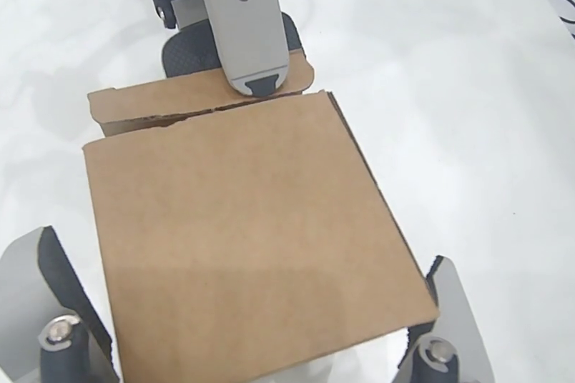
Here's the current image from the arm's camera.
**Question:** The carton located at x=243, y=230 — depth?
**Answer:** 98 mm.

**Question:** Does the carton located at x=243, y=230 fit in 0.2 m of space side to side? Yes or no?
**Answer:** Yes.

